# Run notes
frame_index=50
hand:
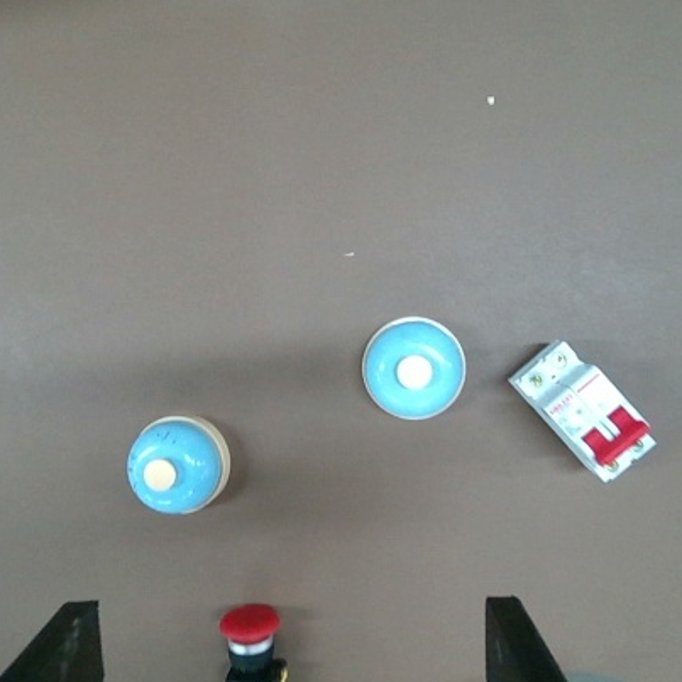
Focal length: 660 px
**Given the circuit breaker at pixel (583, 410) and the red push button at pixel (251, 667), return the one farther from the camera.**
the red push button

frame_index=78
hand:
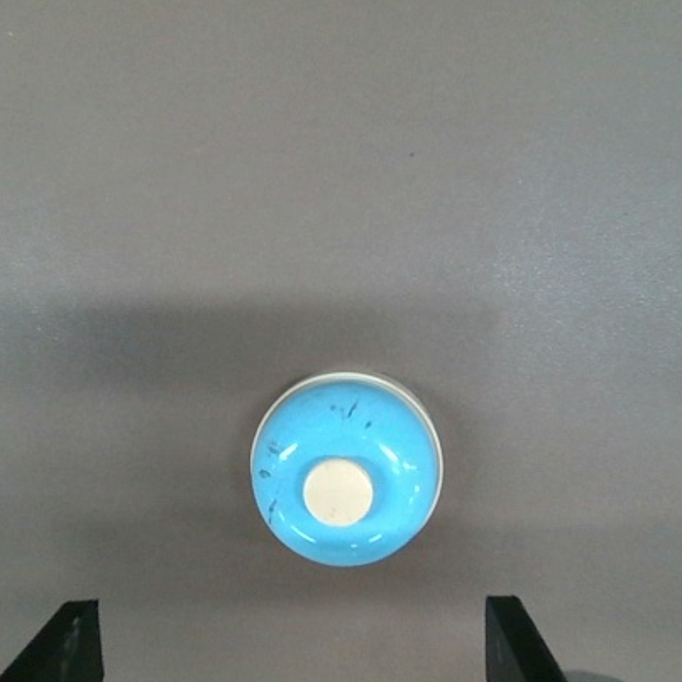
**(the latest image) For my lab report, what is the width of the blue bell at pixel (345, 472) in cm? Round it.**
about 6 cm

